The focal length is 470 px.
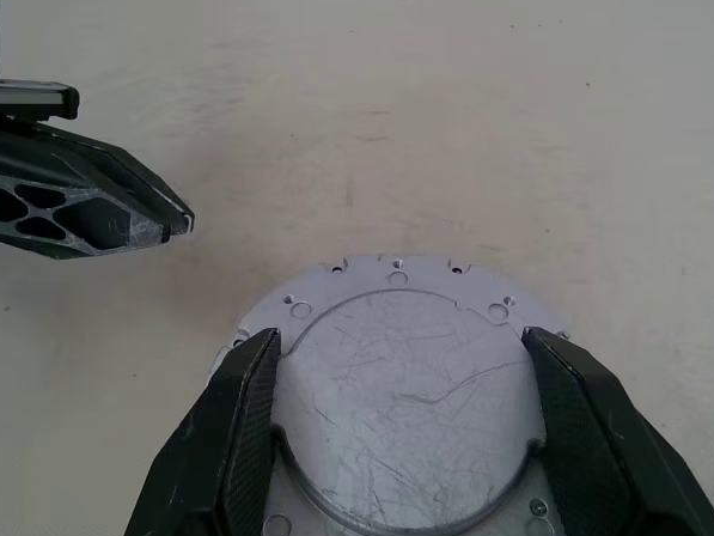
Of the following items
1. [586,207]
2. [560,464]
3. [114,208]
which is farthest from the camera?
[586,207]

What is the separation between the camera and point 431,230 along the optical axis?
16.2cm

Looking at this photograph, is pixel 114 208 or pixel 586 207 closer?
pixel 114 208

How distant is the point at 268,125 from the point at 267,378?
13.8 cm

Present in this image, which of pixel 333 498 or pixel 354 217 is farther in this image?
pixel 354 217

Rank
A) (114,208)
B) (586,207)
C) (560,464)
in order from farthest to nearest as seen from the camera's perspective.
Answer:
1. (586,207)
2. (114,208)
3. (560,464)

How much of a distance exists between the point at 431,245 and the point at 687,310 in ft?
0.243

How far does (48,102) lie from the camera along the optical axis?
143 millimetres

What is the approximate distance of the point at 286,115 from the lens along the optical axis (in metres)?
0.203

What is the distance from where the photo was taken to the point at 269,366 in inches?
3.72

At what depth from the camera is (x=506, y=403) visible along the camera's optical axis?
3.63 inches

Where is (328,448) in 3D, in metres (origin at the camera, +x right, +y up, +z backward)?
(-0.005, -0.034, -0.089)

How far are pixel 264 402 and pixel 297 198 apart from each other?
102mm

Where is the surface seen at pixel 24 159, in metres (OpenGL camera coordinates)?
(-0.076, 0.025, -0.107)

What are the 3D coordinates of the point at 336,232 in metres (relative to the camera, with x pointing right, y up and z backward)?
(-0.007, 0.012, -0.166)

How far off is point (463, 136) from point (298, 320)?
11.2cm

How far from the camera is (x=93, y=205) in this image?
0.365 feet

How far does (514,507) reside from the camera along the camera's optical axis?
82 mm

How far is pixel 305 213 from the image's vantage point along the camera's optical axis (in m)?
0.172

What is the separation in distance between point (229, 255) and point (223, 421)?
9.9cm

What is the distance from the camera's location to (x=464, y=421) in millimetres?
90

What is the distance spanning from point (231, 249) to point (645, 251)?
13.3cm

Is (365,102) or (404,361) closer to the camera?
(404,361)
